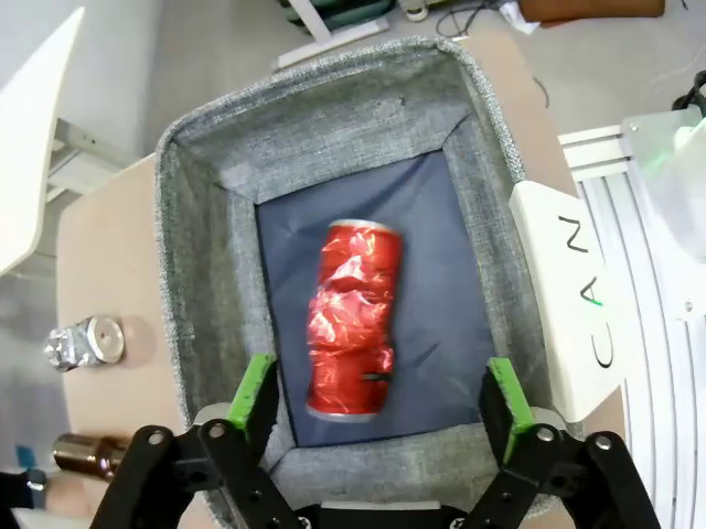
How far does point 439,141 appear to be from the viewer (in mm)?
289

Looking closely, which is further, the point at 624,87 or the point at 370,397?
the point at 624,87

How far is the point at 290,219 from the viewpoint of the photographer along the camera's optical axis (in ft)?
1.063

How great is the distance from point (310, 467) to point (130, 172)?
379 mm

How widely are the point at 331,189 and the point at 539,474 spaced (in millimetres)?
270

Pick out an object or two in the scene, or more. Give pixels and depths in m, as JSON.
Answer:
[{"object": "silver can", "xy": [86, 343], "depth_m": 0.341}, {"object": "crushed shiny red can", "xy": [351, 321], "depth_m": 0.256}, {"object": "brown bottle", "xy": [84, 451], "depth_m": 0.326}, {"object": "grey basket", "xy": [210, 276], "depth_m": 0.292}]

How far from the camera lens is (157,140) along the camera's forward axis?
162.5 cm

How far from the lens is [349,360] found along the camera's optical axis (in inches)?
10.20

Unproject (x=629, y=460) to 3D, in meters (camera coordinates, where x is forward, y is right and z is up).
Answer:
(0.076, 0.070, -0.048)

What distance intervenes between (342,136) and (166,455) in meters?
0.263

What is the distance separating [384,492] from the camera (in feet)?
0.807

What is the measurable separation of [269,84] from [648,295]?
416 mm

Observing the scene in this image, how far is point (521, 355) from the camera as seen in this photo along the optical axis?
9.85 inches

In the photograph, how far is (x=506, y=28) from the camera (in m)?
1.162

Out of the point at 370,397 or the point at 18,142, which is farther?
the point at 18,142

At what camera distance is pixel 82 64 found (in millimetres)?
1309

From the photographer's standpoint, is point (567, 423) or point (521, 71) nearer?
point (567, 423)

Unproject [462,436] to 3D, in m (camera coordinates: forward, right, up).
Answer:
(0.254, 0.076, -0.116)
